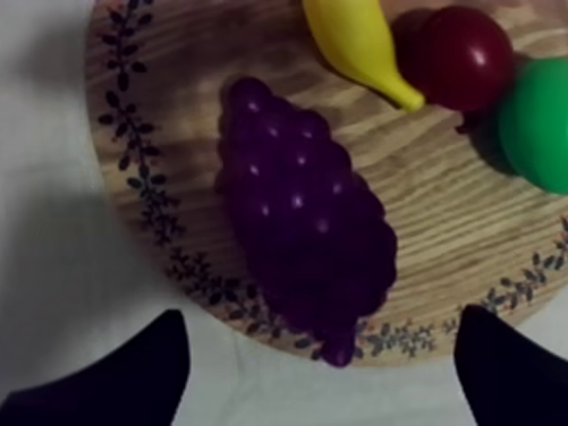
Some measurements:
Q1. Is the wooden board at (466, 244) out past 9.8 cm from the camera?
A1. Yes

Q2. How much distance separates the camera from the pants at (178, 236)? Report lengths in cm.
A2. Pants not found

